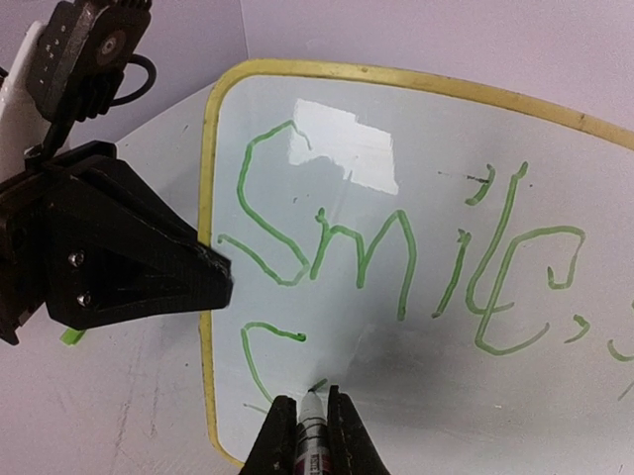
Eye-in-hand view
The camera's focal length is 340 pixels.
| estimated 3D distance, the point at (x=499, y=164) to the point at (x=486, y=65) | 40.2 centimetres |
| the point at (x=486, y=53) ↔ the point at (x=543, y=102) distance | 39.1 centimetres |
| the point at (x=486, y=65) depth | 38.0 centimetres |
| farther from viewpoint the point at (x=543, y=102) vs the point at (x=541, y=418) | the point at (x=541, y=418) |
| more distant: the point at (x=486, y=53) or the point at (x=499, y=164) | the point at (x=486, y=53) |
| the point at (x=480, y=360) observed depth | 10.9 centimetres |
